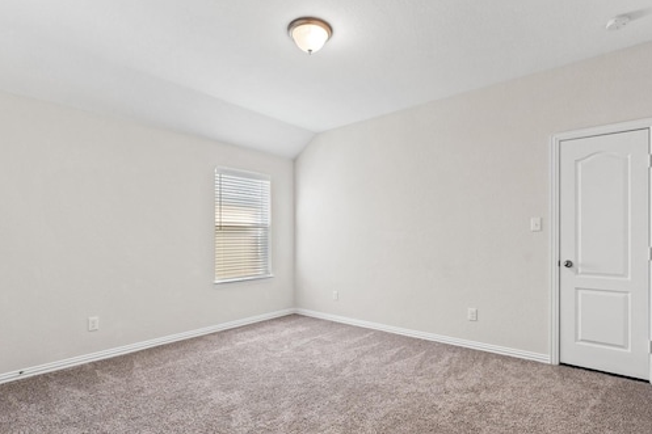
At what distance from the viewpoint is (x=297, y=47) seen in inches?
120

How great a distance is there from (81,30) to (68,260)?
192 cm

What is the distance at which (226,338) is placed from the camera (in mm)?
4224

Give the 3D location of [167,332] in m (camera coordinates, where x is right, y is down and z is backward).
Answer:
(-1.71, 1.25, -4.12)

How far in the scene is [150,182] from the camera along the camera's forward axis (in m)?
4.05

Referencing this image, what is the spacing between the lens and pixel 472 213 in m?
3.77

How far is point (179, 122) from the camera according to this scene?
4.16 metres

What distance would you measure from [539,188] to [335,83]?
2.15 metres

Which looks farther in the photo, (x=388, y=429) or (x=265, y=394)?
(x=265, y=394)

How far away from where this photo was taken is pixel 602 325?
300 centimetres

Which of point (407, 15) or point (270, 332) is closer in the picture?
point (407, 15)

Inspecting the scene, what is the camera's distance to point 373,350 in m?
3.72

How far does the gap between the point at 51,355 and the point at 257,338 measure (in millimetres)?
1831

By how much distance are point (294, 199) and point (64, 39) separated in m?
3.21

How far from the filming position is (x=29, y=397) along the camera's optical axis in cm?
276

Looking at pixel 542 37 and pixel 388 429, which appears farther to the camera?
pixel 542 37

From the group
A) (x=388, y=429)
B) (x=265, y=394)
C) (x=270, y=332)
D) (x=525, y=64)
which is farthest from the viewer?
(x=270, y=332)

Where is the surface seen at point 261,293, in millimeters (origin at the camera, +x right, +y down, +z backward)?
(-856, 1030, -5095)

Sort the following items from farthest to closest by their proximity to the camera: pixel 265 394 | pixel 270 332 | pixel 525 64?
pixel 270 332 → pixel 525 64 → pixel 265 394

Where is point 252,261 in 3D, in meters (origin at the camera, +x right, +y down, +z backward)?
(-0.97, 0.60, -5.06)

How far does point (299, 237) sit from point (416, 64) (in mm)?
2961

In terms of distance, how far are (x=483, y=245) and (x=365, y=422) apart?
2159 mm

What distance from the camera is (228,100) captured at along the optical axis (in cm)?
412
